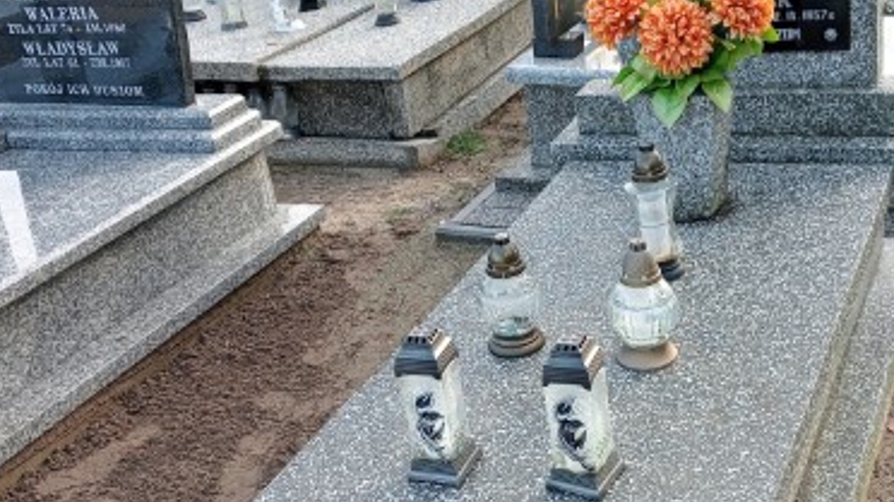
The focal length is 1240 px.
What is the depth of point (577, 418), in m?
1.824
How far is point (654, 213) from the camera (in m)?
2.409
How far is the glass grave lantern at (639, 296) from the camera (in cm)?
220.2
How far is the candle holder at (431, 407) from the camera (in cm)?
194.1
